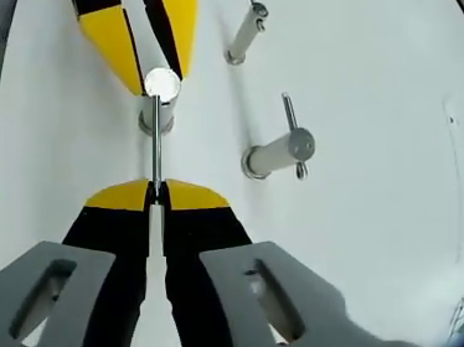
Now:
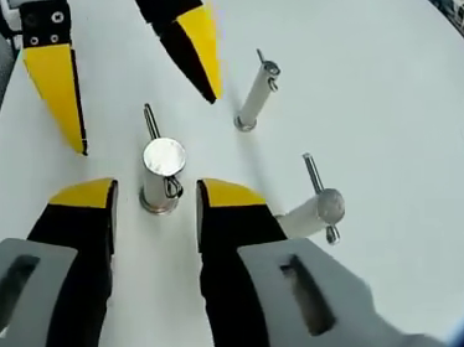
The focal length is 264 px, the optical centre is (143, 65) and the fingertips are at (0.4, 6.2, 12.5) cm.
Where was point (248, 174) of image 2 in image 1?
[234, 105]
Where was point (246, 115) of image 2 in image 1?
[235, 50]
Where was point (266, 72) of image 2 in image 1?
[254, 13]
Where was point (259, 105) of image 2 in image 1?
[248, 43]
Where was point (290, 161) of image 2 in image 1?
[273, 97]
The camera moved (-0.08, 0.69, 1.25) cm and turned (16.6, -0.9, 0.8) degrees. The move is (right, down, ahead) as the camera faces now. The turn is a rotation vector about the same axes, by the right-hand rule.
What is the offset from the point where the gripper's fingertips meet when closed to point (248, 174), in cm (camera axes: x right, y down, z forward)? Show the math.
Same point in image 1: (234, 105)
Lens distortion: too large to triangulate
Depth by eye ≈ 16.5 cm
Right of the camera ≈ 7.5 cm
Down from the camera ≈ 7.7 cm
Offset = (right, down, depth) - fingertips = (7.5, 7.7, 16.5) - (0.4, 6.2, 12.5) = (7.1, 1.5, 4.0) cm
Between the fingers? no
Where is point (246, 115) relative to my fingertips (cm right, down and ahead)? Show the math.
Same point in image 1: (235, 50)
Lens distortion: too large to triangulate
Depth by eye ≈ 18.3 cm
Right of the camera ≈ 7.7 cm
Down from the camera ≈ 3.8 cm
Offset = (right, down, depth) - fingertips = (7.7, 3.8, 18.3) - (0.4, 6.2, 12.5) = (7.3, -2.4, 5.8) cm
Between the fingers? no
